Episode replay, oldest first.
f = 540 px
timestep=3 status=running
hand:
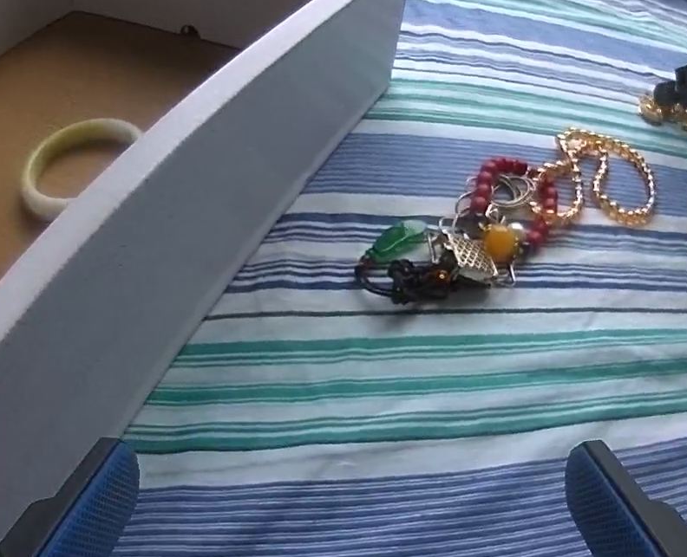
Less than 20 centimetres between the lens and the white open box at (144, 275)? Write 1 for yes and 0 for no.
1
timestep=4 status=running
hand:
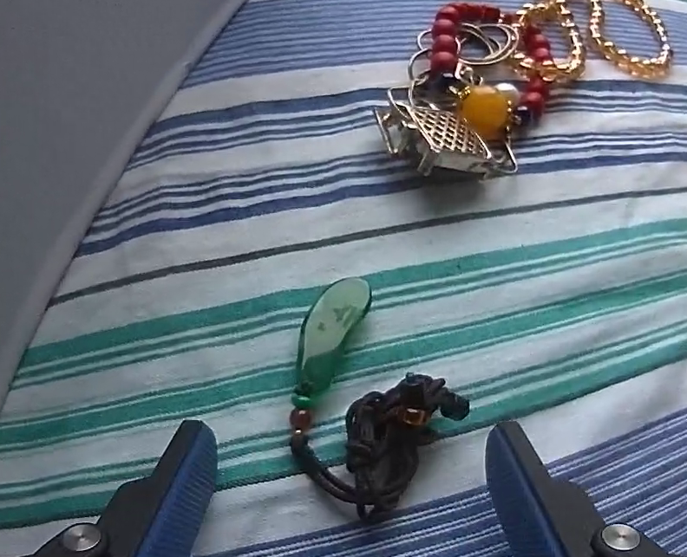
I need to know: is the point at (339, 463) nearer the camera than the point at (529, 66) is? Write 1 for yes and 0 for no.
1
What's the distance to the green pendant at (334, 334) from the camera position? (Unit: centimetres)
approximately 14 centimetres
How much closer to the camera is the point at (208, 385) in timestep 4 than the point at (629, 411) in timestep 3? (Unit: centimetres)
10 centimetres
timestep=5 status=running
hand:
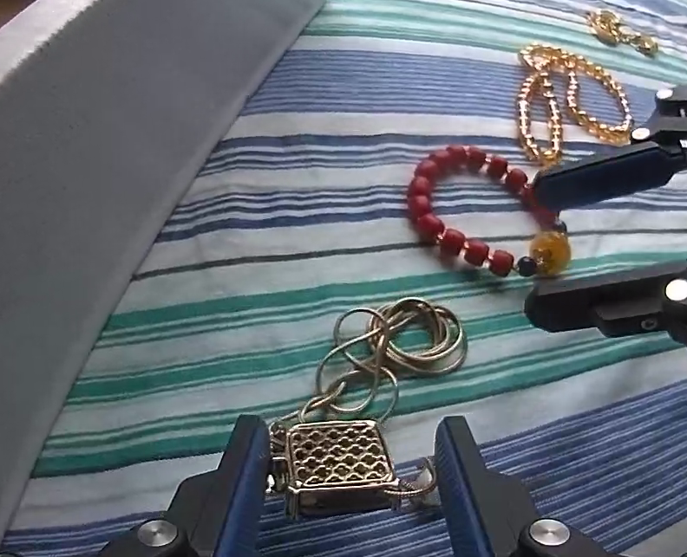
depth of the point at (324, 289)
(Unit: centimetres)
approximately 18 centimetres
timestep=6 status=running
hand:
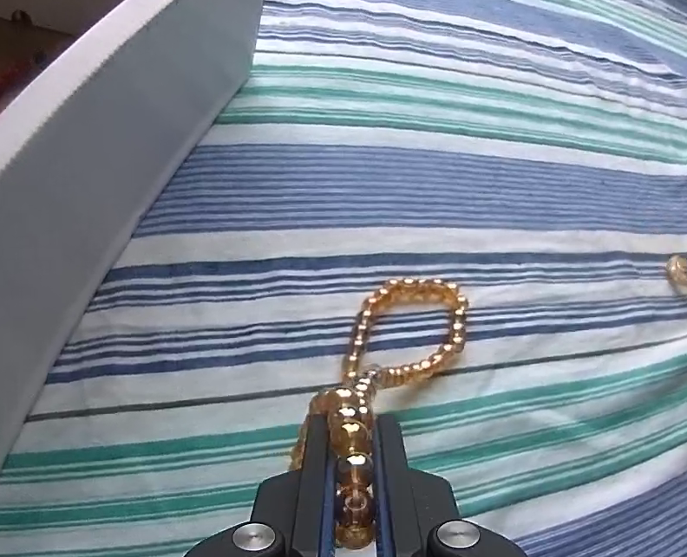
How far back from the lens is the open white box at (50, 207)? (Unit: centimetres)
approximately 14 centimetres
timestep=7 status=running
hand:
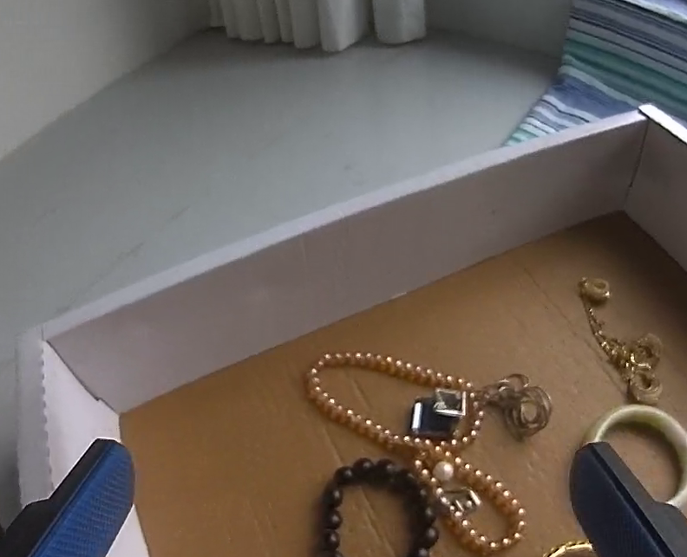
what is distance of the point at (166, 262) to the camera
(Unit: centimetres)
approximately 45 centimetres
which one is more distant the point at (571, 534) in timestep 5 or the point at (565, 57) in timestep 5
the point at (565, 57) in timestep 5
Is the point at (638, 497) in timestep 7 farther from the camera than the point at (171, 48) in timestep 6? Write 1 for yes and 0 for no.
0
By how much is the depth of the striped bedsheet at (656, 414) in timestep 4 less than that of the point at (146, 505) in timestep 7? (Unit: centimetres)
16 centimetres
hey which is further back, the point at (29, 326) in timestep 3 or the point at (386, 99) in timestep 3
the point at (386, 99) in timestep 3
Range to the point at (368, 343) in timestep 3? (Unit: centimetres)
approximately 24 centimetres
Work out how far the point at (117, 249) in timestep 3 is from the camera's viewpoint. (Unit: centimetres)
approximately 15 centimetres
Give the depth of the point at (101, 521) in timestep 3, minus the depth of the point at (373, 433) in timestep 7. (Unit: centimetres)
-22 centimetres
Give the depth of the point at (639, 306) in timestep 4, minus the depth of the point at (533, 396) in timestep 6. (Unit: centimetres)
-8 centimetres
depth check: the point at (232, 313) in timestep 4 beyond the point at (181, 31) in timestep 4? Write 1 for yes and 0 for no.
0
